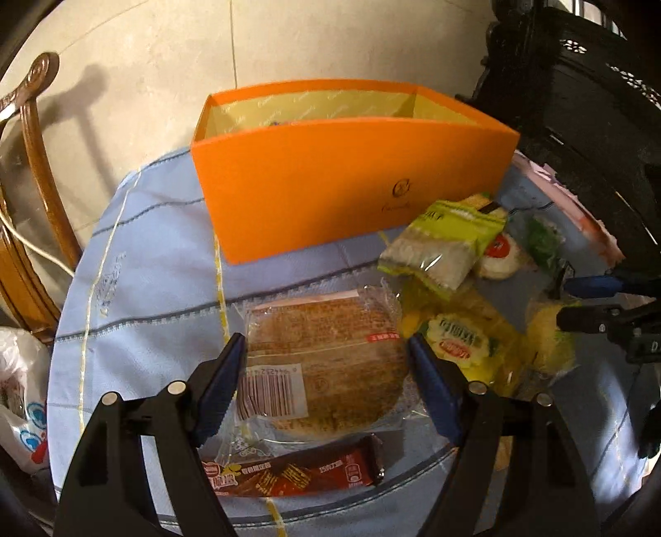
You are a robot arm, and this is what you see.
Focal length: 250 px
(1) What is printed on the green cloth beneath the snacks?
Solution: The cloth is blue, not green.
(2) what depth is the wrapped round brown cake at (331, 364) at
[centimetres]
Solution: The wrapped round brown cake at (331, 364) is at a depth of 9.8 centimetres.
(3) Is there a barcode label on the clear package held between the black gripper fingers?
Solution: Yes, a white label with a barcode is on the clear package.
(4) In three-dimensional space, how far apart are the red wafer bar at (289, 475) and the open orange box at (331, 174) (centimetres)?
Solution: The straight-line distance between the red wafer bar at (289, 475) and the open orange box at (331, 174) is 19.8 centimetres.
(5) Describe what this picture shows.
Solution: A black gripper reaches toward a clear-wrapped brown baked item on a blue cloth, with other packaged snacks and an open orange box nearby.
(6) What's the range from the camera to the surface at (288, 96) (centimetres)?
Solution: From where the picture was taken, the surface at (288, 96) is about 29.4 centimetres away.
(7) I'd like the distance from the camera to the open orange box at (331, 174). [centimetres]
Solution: The distance between the lens and the open orange box at (331, 174) is 17.7 centimetres.
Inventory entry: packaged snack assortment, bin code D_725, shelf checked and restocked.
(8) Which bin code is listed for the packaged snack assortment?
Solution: The listed bin code is D_725.
